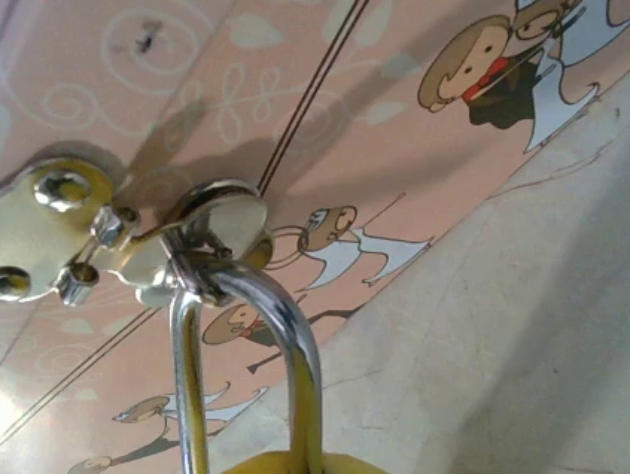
At what distance from the camera does pixel <370, 61> appear, in cm?
=> Around 7 centimetres.
Which one is more distant from the lens: the padlock seen at <295, 355> or pixel <411, 300>?
=> Pixel <411, 300>.
Now determine: pixel <24, 355> or pixel <66, 213>, which is farther from the camera?
=> Pixel <24, 355>.
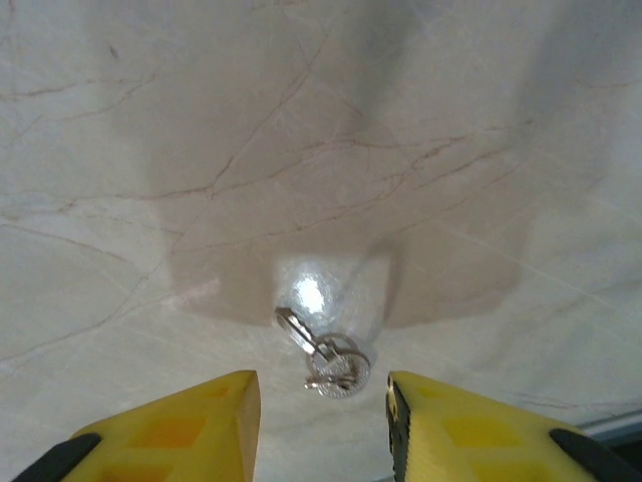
At what distance from the camera does the small grey key seen at <323, 351> appear, in cm?
=> Around 11 centimetres.
Now determine: pixel <317, 150> or pixel <15, 442>, which is farther from the camera?
=> Pixel <15, 442>.
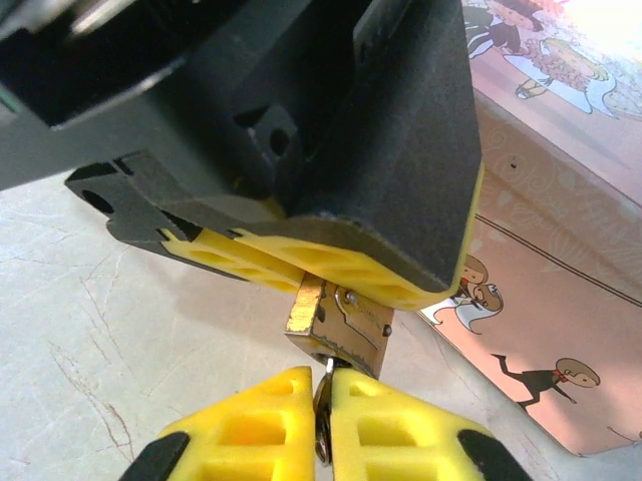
At what distance from the camera does the padlock seen at <338, 323> appear, in cm?
=> Around 8 centimetres.
Now determine: pixel <171, 337> or pixel <224, 442>, which is farther from the camera?
=> Pixel <171, 337>.
